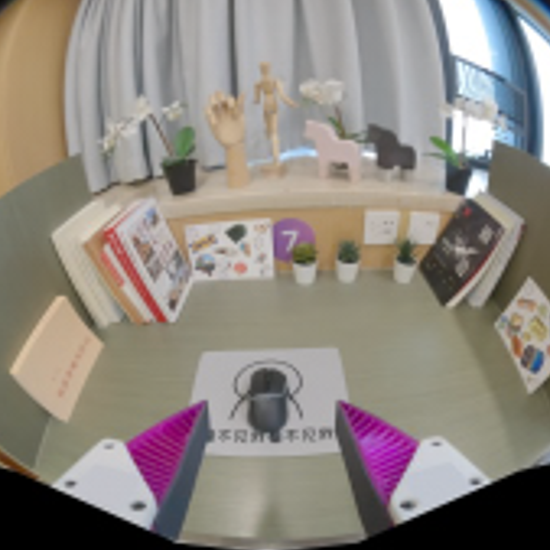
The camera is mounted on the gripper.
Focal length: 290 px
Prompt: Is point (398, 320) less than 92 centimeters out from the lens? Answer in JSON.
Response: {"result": true}

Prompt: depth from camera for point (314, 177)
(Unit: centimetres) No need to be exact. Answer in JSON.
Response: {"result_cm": 70}

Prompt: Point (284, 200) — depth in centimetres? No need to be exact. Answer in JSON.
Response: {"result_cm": 62}

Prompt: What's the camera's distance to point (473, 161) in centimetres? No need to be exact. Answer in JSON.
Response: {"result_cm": 106}

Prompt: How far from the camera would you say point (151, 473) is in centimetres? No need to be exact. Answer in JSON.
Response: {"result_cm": 8}

